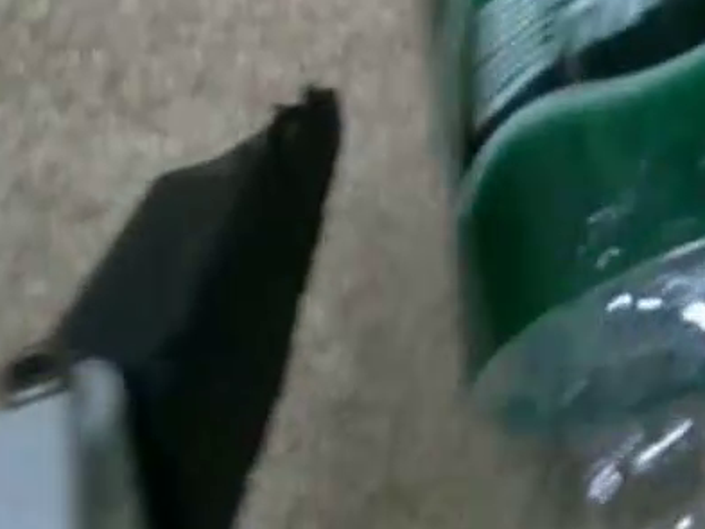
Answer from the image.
Give me the depth of the green-labelled bottle at (x=644, y=92). A rough figure will do.

Somewhere near 8 cm.

I want to know how far pixel (x=393, y=492) is from the camera. A rough figure will do.

Maybe 14 cm.

Estimate the camera's range to pixel (x=296, y=36). A rough figure will do.

17 cm, roughly.

need distance the green-labelled bottle at (x=644, y=92) to pixel (x=65, y=485)
A rough figure will do.

Around 6 cm, point to point.

